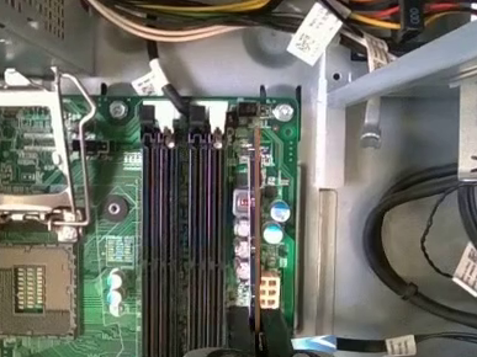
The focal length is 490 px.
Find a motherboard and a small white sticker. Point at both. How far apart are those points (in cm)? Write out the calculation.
Motherboard: pixel (19, 250), depth ≈ 21.5 cm
Small white sticker: pixel (321, 26), depth ≈ 18.5 cm
Offset across the image ≈ 15.6 cm
Depth offset = 21.5 - 18.5 = 3.0 cm
Total distance = √(offset across the image² + depth offset²) = √(15.6² + 3.0²) = 15.9 cm
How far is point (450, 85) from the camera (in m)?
0.171
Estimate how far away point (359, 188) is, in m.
0.229
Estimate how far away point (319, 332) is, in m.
0.232
